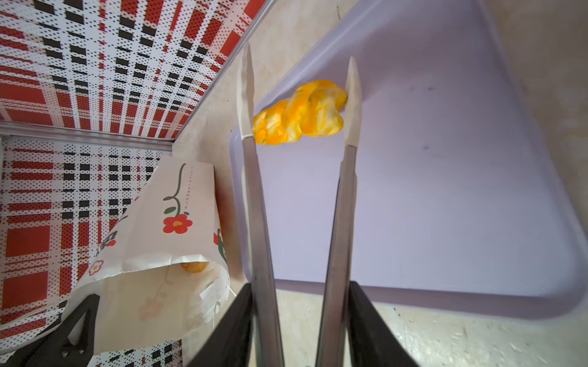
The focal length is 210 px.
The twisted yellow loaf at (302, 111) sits 0.19 m from the camera.
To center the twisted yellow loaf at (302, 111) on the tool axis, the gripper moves 0.01 m to the right and 0.05 m up.
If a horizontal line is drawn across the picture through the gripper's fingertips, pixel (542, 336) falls below it.
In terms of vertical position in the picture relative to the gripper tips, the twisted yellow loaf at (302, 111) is further up.
